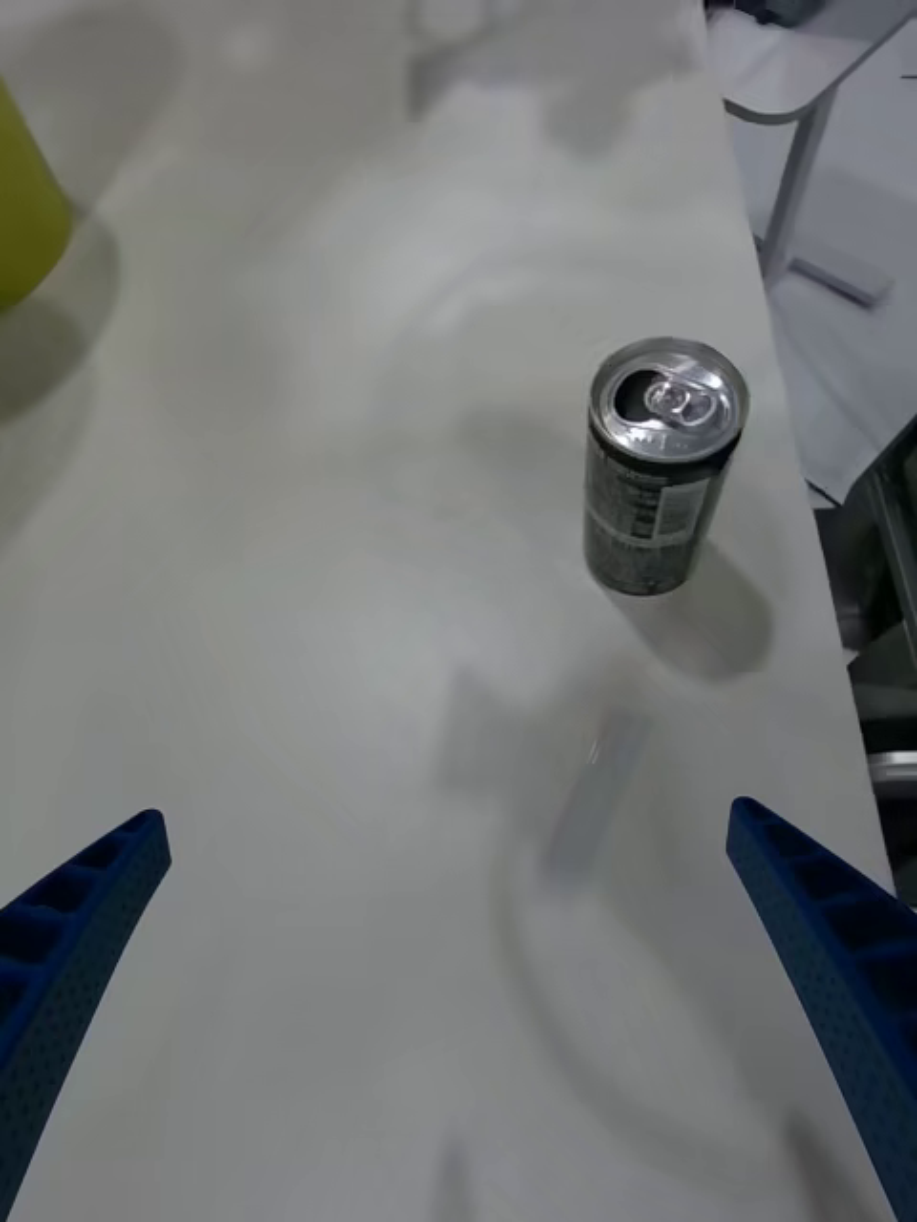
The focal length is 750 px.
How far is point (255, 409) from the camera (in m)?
0.407
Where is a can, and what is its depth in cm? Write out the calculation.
Position in the image: (660, 443)
Edge pixels: (587, 443), (721, 487)
Span in pixels = √((721 - 587)² + (487 - 443)²) = 141 px
True span ≈ 4.9 cm
Depth = focal length × true span / span in pixels = 750 × 4.9 / 141 = 26.1 cm
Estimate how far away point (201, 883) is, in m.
0.305
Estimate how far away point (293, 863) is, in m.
0.303
